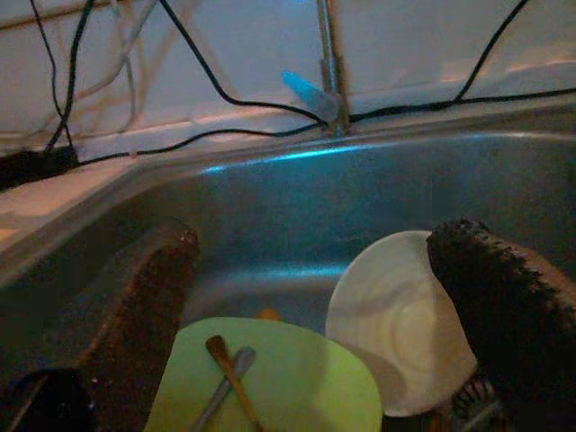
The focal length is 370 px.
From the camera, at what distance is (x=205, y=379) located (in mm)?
346

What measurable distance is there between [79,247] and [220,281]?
0.18m

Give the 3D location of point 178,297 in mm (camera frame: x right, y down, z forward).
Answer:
(-26, 20, 86)

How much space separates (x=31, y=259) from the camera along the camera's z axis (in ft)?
0.92

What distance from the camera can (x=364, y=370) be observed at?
31.7 cm

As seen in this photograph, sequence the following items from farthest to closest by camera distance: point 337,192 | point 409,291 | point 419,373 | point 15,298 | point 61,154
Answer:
point 61,154 → point 337,192 → point 409,291 → point 419,373 → point 15,298

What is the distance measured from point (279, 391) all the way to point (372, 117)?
338mm

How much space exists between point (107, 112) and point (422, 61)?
0.43 metres

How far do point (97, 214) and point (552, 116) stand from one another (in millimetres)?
463

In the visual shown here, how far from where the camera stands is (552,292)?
63 mm

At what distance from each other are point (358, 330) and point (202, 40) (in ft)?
1.28

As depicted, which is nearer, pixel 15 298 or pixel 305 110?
pixel 15 298

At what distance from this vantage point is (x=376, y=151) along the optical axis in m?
0.40

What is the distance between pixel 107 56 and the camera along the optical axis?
472mm

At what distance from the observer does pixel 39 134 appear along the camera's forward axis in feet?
1.76

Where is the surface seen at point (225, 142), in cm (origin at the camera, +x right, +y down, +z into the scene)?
(-8.6, -9.7, 50.1)

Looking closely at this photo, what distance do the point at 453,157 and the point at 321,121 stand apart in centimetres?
16.6

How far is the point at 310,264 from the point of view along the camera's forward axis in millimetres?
454

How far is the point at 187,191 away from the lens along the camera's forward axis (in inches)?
16.72

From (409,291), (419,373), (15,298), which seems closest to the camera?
(15,298)

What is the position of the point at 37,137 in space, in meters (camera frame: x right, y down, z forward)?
(-0.375, -0.113, 0.538)

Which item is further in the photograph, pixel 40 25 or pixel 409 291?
pixel 40 25

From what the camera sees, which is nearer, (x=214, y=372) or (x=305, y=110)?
(x=214, y=372)
